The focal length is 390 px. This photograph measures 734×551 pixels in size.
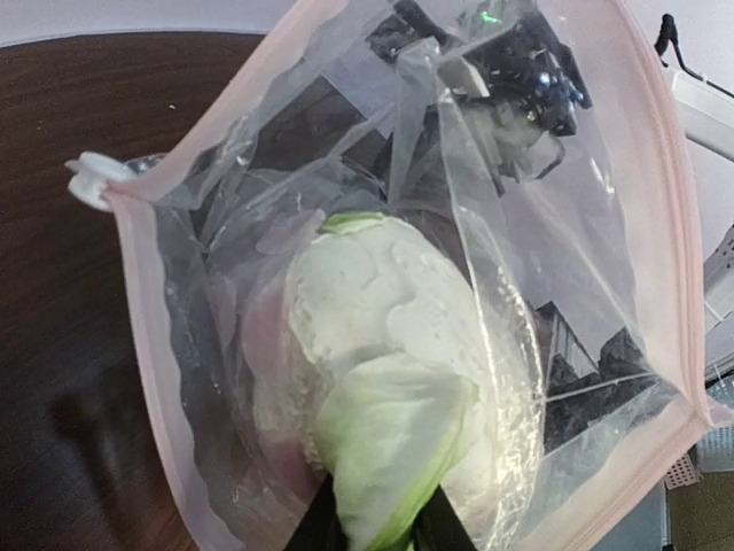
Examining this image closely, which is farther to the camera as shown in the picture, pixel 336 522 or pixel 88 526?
pixel 88 526

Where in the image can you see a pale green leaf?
(390, 425)

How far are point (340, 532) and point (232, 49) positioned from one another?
58.1 cm

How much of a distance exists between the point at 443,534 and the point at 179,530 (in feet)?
0.580

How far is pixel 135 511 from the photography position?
153mm

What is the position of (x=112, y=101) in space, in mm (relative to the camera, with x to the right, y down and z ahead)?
(-247, -174, 275)

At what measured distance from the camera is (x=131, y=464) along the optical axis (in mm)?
165

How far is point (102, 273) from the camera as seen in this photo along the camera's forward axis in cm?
20.7

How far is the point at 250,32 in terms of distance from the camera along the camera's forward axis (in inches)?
20.56

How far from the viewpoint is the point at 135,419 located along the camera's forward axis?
0.180 meters

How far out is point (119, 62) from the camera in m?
0.303

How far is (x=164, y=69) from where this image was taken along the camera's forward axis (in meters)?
0.343

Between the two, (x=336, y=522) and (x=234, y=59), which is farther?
(x=234, y=59)

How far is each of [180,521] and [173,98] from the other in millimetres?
378

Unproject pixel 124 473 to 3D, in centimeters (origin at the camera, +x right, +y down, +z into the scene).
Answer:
(-13.5, 10.0, 16.0)

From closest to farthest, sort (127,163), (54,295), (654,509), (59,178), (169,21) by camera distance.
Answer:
(54,295) → (59,178) → (127,163) → (169,21) → (654,509)

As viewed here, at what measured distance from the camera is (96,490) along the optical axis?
145 millimetres
